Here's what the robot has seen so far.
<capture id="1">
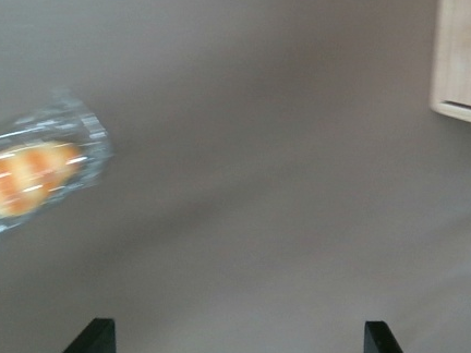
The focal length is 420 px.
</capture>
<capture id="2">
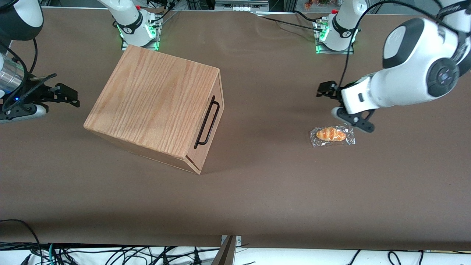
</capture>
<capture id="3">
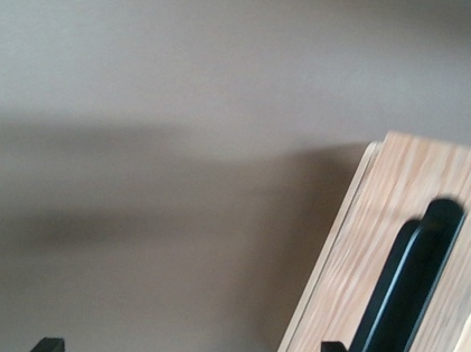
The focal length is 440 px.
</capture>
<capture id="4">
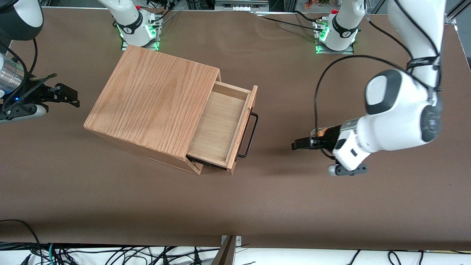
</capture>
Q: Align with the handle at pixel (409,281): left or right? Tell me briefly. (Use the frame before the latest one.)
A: The handle at pixel (409,281)? right.
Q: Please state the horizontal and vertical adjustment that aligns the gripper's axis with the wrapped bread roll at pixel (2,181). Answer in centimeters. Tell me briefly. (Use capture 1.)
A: Jog 23.9 cm to the left and 0.2 cm up.
